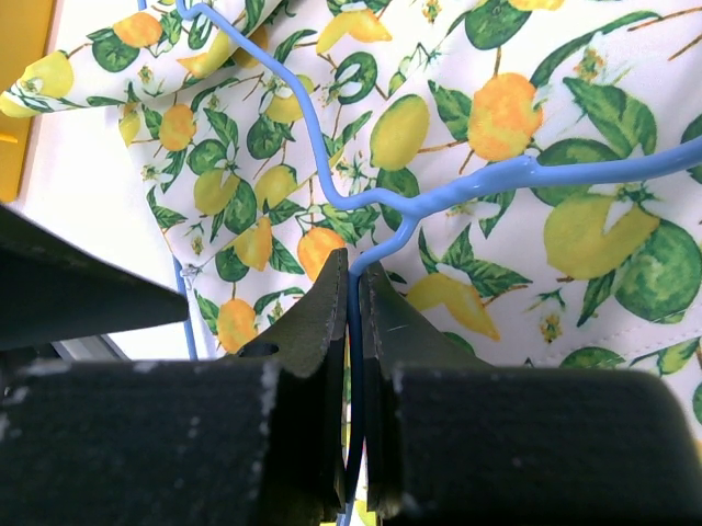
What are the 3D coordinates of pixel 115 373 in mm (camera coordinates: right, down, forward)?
(-20, 9, 36)

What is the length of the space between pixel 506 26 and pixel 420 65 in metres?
0.029

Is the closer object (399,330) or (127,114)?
(399,330)

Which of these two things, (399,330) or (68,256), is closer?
(399,330)

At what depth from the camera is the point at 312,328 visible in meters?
0.084

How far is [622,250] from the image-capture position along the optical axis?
0.380 feet

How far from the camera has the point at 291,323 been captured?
0.286ft

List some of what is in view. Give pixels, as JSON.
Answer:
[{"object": "blue hanger", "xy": [460, 186]}]

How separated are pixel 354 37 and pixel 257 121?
0.053 meters

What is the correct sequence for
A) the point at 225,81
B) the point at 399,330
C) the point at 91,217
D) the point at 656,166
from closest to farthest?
the point at 399,330
the point at 656,166
the point at 225,81
the point at 91,217

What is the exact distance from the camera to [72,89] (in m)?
0.200

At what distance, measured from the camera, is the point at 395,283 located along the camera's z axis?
0.146 m

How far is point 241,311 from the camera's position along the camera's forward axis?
0.581 feet

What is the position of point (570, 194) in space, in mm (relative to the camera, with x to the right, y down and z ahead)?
(61, -20, 122)

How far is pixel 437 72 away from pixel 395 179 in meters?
0.037

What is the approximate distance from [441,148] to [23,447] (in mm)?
133

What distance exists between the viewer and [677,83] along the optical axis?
0.365 feet

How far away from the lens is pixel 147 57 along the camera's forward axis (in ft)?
0.617
